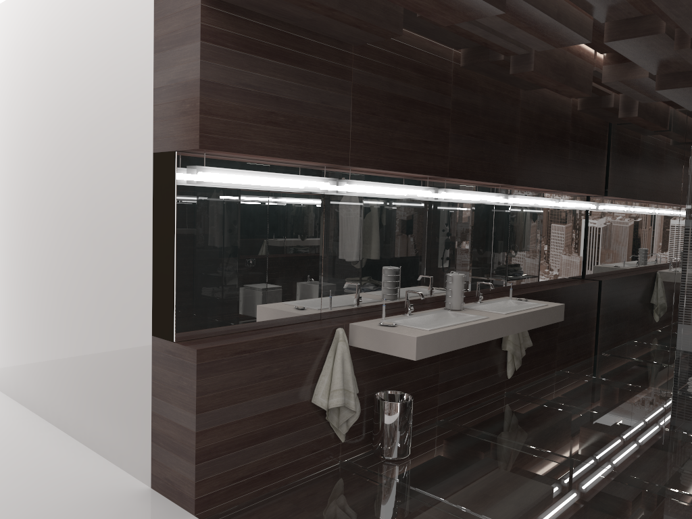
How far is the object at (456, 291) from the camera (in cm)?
419.3
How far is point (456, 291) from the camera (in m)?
4.133
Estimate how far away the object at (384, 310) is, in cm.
371.2
